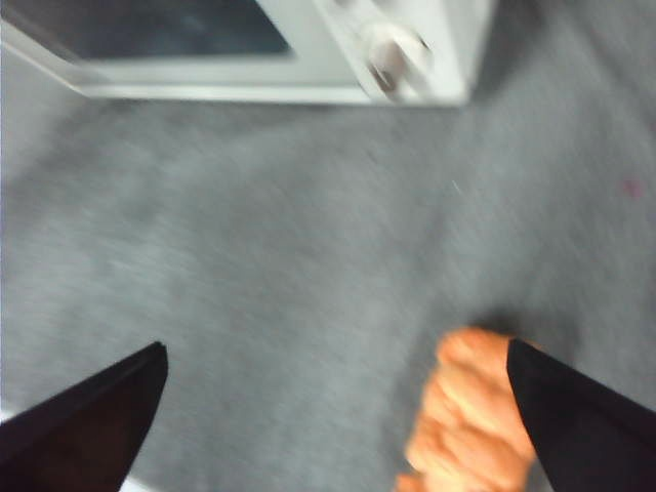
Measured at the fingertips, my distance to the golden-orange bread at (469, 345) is 12.9 centimeters.
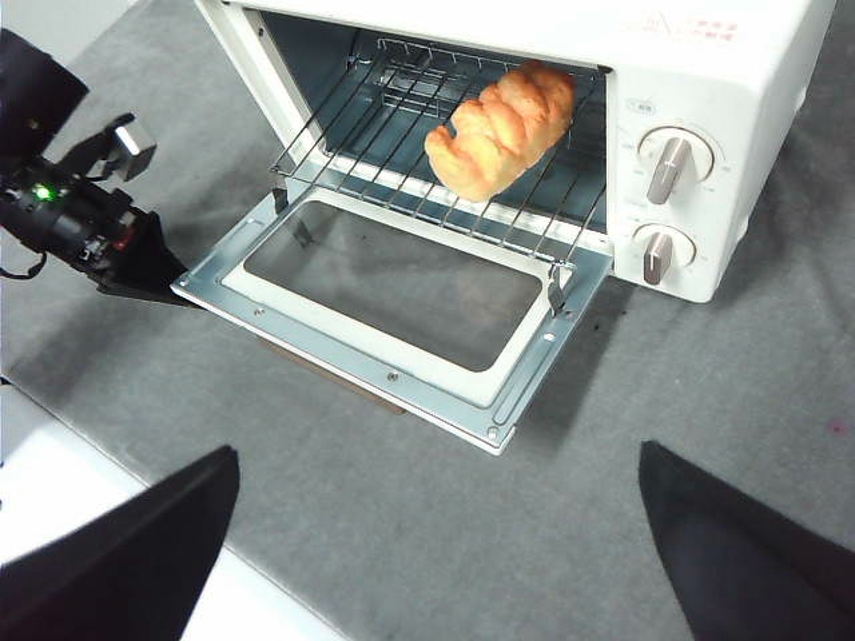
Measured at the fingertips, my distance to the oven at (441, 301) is 35.8 centimeters.
